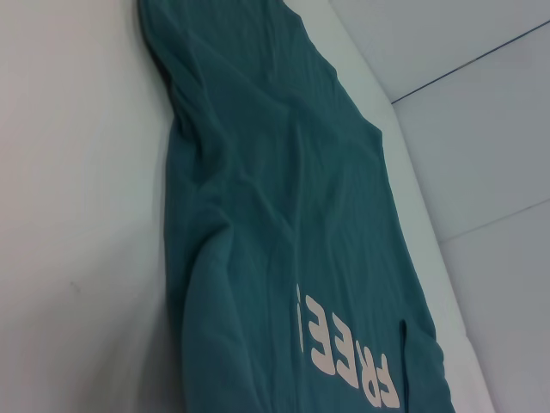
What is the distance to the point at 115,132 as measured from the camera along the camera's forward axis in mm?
263

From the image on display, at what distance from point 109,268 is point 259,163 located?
0.629 ft

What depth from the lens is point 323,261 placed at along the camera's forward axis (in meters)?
0.433

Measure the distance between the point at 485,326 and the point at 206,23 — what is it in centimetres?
74.0

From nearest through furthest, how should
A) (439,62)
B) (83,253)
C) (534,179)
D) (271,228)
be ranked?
(83,253) → (271,228) → (534,179) → (439,62)

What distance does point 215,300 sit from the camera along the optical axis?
0.233m

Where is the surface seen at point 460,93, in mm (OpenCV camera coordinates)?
(413, -253, 1142)

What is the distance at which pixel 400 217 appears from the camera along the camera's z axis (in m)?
0.808

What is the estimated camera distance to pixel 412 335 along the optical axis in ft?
1.831

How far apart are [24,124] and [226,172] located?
4.60 inches

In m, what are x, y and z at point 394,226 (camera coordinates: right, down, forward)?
(0.169, 0.023, 0.710)

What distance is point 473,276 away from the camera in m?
0.966

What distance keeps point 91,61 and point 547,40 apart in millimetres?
1067

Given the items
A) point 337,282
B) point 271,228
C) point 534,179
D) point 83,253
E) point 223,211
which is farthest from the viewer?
point 534,179

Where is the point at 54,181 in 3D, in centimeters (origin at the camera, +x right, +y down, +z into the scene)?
(-8.7, -1.2, 21.5)

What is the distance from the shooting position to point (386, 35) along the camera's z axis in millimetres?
1079

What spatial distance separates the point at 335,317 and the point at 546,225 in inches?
26.58

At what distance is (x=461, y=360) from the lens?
773 mm

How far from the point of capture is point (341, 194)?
0.556 metres

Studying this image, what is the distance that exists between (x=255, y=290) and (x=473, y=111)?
944 millimetres

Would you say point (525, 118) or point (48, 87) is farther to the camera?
point (525, 118)

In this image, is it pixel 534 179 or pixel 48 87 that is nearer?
pixel 48 87

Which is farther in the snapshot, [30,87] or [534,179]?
[534,179]
